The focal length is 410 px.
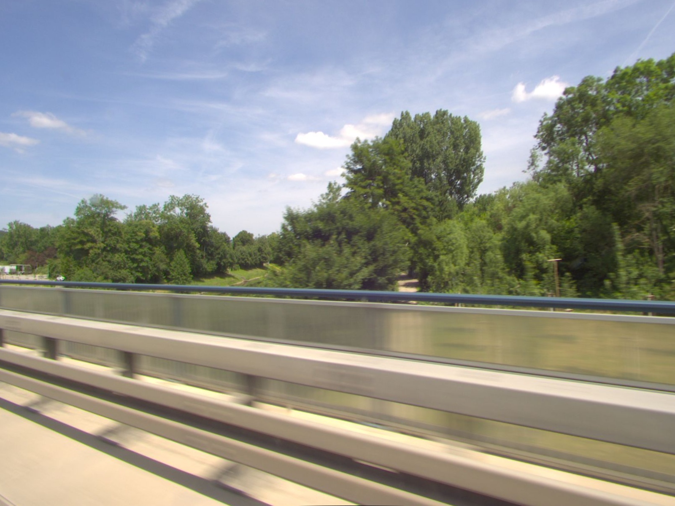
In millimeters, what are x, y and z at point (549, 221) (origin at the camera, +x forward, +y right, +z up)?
(38803, 20218, 2895)

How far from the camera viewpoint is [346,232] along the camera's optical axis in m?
27.1

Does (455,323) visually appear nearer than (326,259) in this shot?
No

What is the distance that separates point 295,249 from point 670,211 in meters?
28.1

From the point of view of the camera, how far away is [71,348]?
18.8ft

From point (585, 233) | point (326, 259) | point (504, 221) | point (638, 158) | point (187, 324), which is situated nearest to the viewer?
point (187, 324)

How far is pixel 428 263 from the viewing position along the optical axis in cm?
4157

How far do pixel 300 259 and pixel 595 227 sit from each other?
26.3 metres

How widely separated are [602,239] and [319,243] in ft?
86.9

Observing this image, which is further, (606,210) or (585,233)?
(606,210)

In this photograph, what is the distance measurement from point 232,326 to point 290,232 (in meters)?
24.4

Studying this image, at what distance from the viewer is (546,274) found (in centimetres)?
4045

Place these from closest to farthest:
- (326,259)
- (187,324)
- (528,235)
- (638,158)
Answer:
1. (187,324)
2. (326,259)
3. (638,158)
4. (528,235)

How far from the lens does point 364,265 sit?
26671mm

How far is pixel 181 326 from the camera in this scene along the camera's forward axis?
4.37 metres

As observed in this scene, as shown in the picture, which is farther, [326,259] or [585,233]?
[585,233]

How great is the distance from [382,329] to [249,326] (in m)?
31.6

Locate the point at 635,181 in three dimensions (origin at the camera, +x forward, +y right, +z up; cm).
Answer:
(2965, 2179, 498)

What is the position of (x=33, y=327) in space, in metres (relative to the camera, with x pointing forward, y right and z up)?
(3.99, -2.87, -0.68)

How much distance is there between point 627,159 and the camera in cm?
3101

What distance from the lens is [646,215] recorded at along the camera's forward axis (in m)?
32.7

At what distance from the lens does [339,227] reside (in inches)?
1011

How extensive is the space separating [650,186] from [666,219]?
360 centimetres
